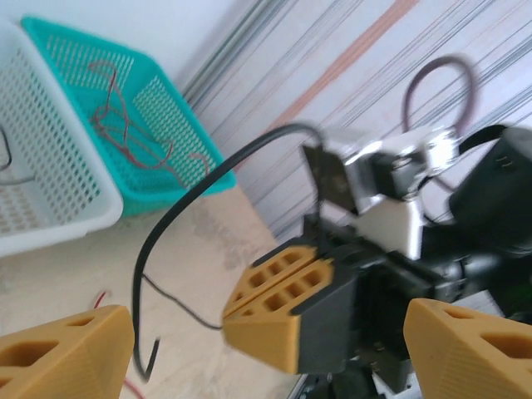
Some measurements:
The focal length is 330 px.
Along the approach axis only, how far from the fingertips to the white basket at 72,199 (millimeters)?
294 millimeters.
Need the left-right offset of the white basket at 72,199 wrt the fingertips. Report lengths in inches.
Left 9.6 inches.
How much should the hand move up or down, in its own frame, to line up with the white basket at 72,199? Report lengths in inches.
Down 4.3 inches.
